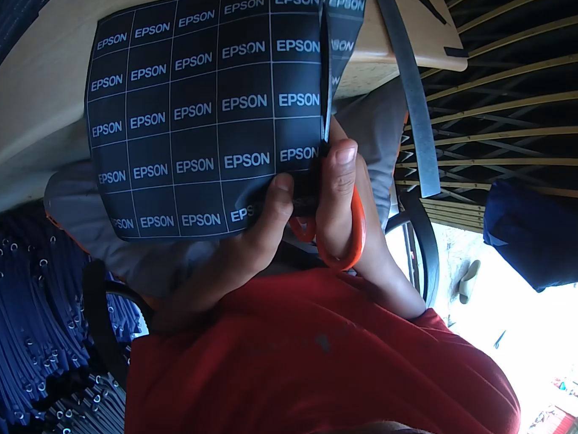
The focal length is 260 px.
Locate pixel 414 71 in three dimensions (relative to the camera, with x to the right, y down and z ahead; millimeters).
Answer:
(120, -142, 202)

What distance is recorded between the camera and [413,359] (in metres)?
0.198

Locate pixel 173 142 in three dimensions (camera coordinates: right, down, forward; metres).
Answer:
(-0.086, -0.055, 0.175)

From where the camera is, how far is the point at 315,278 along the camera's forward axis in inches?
13.38

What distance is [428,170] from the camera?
216 millimetres

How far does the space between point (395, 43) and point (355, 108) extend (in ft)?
0.719

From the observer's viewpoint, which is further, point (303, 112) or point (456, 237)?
point (456, 237)

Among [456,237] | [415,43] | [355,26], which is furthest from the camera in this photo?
[456,237]

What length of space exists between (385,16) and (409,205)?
1.094ft

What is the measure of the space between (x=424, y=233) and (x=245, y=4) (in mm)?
435

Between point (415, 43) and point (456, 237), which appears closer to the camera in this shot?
point (415, 43)

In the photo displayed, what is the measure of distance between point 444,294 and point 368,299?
1.218 meters

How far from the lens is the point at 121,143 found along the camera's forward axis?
17.1 cm

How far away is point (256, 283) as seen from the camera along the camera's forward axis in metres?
0.345

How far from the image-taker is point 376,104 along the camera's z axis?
0.397 m

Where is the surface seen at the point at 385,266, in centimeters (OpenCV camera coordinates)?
(9.0, 4.7, 23.1)

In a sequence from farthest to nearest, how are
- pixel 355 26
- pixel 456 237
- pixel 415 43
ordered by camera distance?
pixel 456 237, pixel 415 43, pixel 355 26

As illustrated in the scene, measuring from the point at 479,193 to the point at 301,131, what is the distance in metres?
0.674

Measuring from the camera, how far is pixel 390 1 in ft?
0.612

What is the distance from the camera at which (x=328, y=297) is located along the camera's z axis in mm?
319

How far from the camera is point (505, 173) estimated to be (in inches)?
19.16

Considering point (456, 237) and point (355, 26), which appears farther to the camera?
point (456, 237)

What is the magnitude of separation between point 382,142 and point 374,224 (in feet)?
0.816
